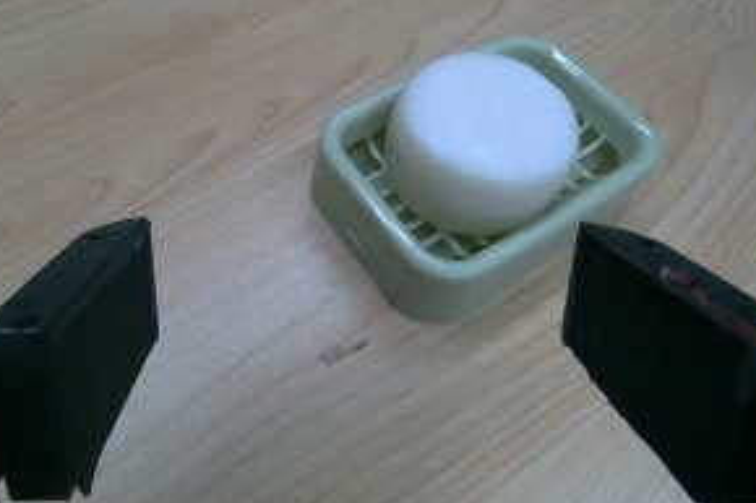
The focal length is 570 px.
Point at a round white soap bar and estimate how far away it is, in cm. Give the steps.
Location: (483, 123)
Edges: (392, 115), (568, 174)
Apparent size = √((568 - 392)² + (174 - 115)²) = 186 px
Actual size ≈ 6.2 cm
Distance = focal length · actual size / apparent size = 570 · 6.2 / 186 = 19.0 cm
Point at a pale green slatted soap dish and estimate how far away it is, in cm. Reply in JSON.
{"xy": [441, 269], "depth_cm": 18.4}
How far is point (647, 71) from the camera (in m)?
0.287
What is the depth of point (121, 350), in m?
0.081
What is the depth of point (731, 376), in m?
0.065
